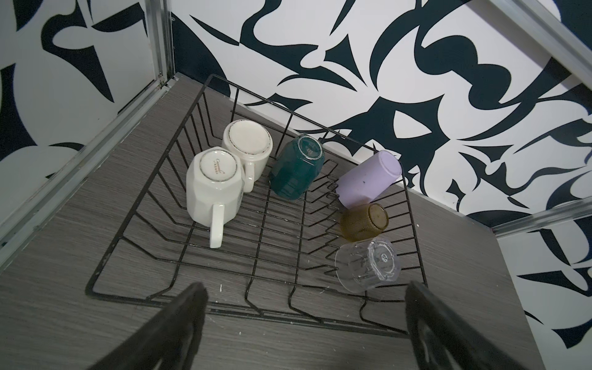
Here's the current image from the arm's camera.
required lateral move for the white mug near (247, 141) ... left
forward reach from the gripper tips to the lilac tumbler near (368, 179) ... 12 inches
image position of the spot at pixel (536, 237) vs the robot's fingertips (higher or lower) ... higher
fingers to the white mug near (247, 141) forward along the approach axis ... 10 inches
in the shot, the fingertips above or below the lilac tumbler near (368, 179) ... below
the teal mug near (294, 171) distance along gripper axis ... 10 inches
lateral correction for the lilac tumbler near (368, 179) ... right
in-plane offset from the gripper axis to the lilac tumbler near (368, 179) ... right: 5 inches, down: 4 inches
